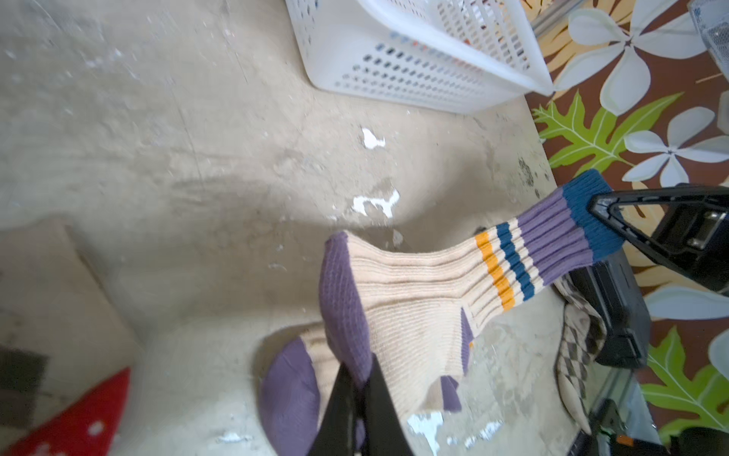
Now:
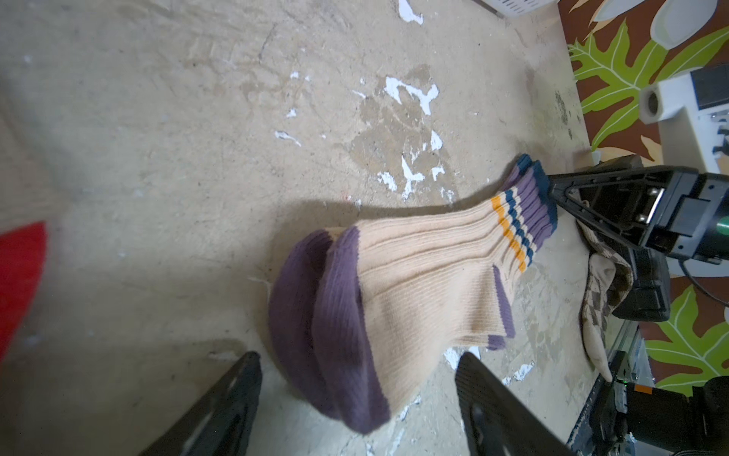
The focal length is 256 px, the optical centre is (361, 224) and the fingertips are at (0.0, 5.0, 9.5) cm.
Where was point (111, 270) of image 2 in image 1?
[161, 385]
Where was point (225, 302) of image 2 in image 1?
[231, 397]
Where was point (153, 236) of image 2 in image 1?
[186, 357]
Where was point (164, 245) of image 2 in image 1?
[193, 362]
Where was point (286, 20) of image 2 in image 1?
[277, 180]
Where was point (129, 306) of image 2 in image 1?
[171, 408]
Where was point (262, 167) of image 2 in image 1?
[259, 292]
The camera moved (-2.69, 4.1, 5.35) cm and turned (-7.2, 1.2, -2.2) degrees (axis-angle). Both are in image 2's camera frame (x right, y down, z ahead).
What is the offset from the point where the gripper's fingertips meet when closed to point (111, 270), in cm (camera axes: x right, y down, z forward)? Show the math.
Same point in image 1: (161, 385)
Lens distortion: small, but non-square pixels can throw off triangulation
Estimated depth: about 7.8 cm
Right of the camera = (x - centre x) * depth / focal length = (111 - 361) * 7.8 / 256 = -7.6 cm
Down from the camera = (y - centre y) * depth / focal length = (270 - 224) * 7.8 / 256 = 1.4 cm
From the fingertips = (right, down, depth) - fingertips = (-7.6, 1.4, 7.8) - (0.0, 5.0, 9.5) = (-7.6, -3.6, -1.7) cm
Is that point where the fingertips would close? no
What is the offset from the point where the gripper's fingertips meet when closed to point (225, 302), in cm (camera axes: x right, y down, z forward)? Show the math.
Same point in image 1: (231, 397)
Lens distortion: small, but non-square pixels can throw off triangulation
Estimated depth: about 9.6 cm
Right of the camera: about -5.1 cm
Down from the camera: about 2.7 cm
From the fingertips = (right, down, depth) - fingertips = (-5.1, 2.7, 9.6) - (0.0, 5.0, 9.5) = (-5.1, -2.3, 0.1) cm
Is that point where the fingertips would close? no
